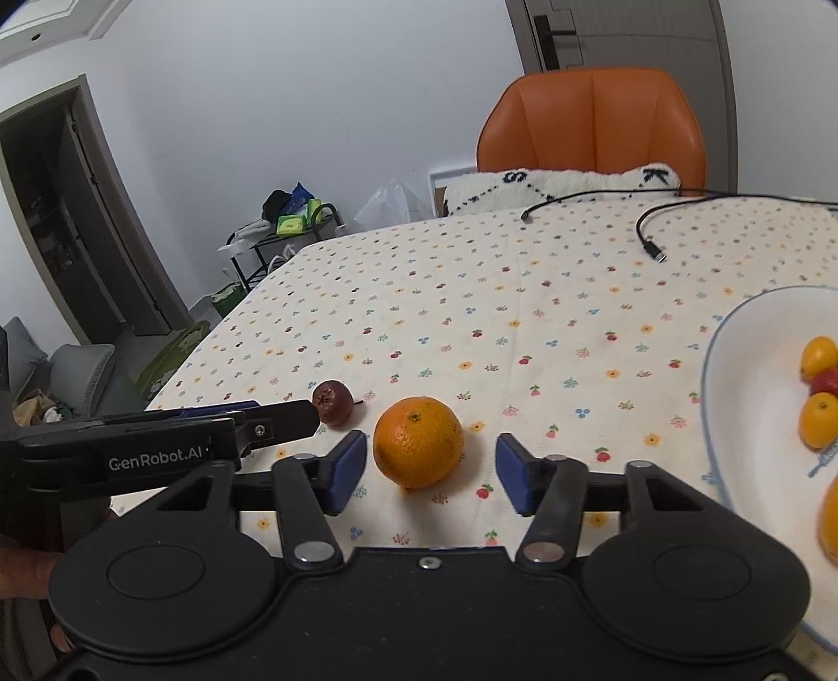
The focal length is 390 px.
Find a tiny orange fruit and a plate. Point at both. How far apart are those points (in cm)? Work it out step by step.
Tiny orange fruit: at (417, 440), depth: about 16.1 cm
Plate: at (743, 355), depth: about 14.5 cm
Difference across the image: about 16.1 cm
Depth difference = 16.1 - 14.5 = 1.6 cm
Straight-line distance = sqrt(difference across the image^2 + depth difference^2) = sqrt(16.1^2 + 1.6^2) = 16.2 cm
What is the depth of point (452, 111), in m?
1.414
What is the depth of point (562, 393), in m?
0.199
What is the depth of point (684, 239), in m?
0.290
